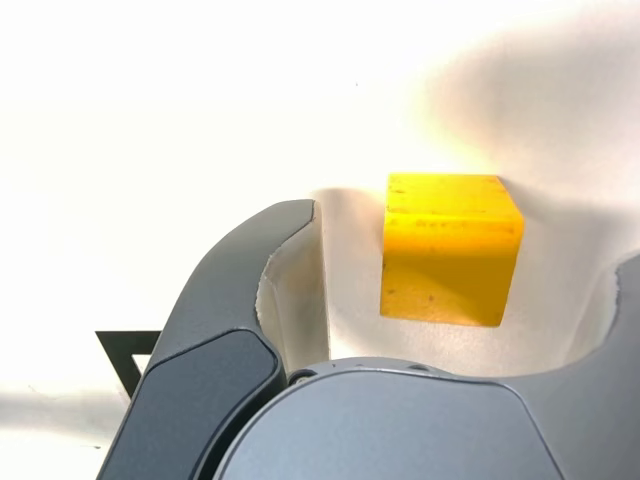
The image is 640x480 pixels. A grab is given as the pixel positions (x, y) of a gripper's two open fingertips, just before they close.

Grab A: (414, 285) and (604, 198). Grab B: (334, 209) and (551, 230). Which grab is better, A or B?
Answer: B

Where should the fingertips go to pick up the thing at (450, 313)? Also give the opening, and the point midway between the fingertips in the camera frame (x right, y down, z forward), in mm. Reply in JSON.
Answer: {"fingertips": [[357, 228], [523, 239]], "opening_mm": 62, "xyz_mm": [46, -3, 150]}

